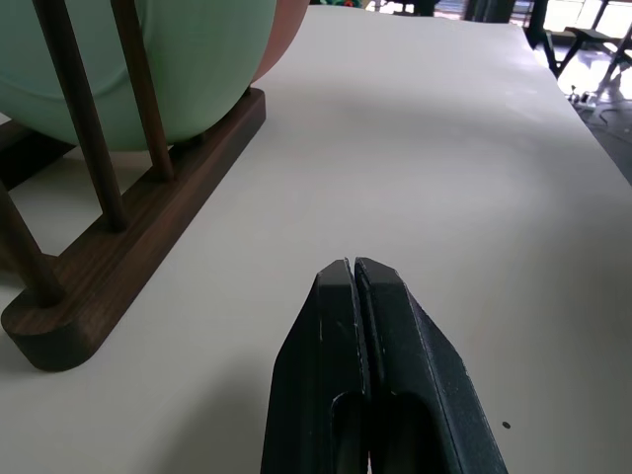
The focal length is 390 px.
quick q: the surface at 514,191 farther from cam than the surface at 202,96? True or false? True
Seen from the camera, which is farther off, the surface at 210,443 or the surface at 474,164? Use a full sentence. Between the surface at 210,443 and the surface at 474,164, the greater distance from the camera belongs to the surface at 474,164.
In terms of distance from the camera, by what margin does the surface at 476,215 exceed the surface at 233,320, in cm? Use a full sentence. Along the viewing axis, the surface at 476,215 lies beyond the surface at 233,320 by 6.0 cm.
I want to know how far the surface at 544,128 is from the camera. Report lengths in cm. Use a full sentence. The camera sees the surface at 544,128 at a depth of 30.0 cm.
